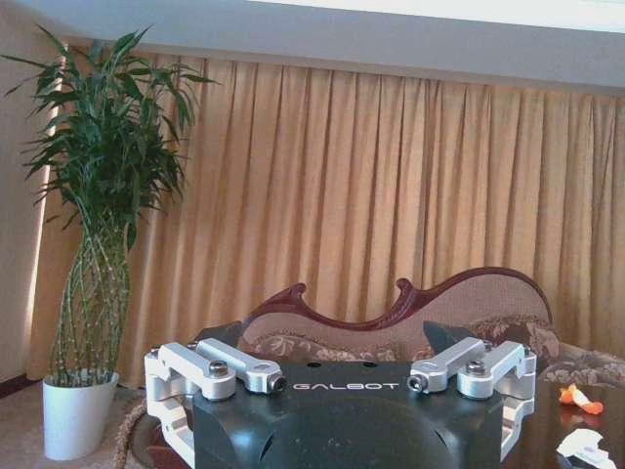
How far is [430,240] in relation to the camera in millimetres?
2638

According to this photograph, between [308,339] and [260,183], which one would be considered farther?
[260,183]

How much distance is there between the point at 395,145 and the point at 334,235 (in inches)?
29.59

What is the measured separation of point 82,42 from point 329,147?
5.906 ft

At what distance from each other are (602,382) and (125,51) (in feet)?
7.910

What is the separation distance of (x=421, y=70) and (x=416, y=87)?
12.6 centimetres

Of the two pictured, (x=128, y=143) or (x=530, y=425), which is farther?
(x=128, y=143)

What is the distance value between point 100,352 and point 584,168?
10.736ft

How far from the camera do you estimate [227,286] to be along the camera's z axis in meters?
2.632

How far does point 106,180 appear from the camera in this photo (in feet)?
6.083

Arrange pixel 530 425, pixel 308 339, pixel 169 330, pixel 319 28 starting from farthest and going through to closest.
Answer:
pixel 169 330
pixel 319 28
pixel 308 339
pixel 530 425

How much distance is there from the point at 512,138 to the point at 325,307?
5.751ft

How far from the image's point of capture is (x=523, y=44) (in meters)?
2.063

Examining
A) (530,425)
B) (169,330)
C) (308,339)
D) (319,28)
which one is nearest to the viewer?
(530,425)

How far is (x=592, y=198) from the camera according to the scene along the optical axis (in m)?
2.645

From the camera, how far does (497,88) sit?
8.948 ft

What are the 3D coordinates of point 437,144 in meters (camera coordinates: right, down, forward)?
(0.853, -0.657, 2.668)

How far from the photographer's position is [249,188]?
2.647m

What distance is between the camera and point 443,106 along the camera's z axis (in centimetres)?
270.4

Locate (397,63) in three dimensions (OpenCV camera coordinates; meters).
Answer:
(0.534, -1.114, 2.446)

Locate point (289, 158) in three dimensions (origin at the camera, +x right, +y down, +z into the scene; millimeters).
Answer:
(-169, -551, 2657)

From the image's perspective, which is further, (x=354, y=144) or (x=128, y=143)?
(x=354, y=144)

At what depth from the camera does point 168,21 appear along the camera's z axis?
2.183m
